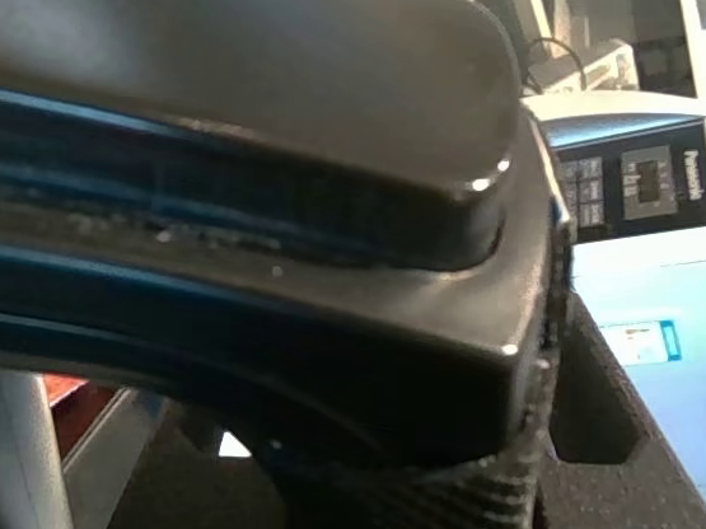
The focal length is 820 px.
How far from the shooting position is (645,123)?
1.852 ft

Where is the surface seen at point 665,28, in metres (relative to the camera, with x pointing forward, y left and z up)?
(0.627, -0.237, 0.180)

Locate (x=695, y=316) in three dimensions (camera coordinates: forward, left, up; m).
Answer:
(0.549, -0.224, -0.033)

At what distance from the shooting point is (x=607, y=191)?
548 millimetres

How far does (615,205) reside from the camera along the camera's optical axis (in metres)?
0.539

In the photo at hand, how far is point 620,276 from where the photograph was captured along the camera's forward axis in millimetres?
535

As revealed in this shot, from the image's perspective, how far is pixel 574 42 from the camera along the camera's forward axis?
2.218 feet

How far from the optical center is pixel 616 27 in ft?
2.165

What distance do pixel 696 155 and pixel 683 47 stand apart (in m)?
0.113

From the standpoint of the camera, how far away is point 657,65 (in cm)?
60.2

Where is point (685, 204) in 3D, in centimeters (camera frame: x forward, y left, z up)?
(51.6, -20.5, 3.8)

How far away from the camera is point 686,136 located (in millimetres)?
547

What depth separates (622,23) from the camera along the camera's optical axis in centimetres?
65.8
